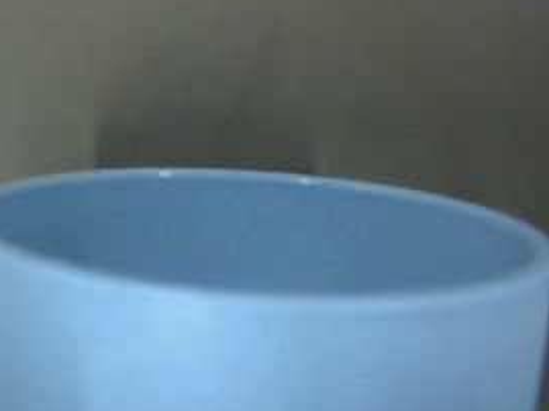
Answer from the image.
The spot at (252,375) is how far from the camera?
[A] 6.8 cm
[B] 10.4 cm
B
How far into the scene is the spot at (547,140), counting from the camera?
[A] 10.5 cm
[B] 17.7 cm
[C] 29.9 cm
B
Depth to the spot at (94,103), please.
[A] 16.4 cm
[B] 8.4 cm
A
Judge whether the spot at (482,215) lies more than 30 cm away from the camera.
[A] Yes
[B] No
B
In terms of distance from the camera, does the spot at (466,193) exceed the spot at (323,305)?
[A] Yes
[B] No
A
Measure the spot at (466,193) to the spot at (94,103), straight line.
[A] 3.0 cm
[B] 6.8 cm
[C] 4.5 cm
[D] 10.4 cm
B
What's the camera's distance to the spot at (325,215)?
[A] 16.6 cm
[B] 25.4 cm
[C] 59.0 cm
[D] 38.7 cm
A
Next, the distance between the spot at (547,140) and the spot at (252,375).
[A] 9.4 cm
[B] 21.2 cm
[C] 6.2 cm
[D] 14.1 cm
A
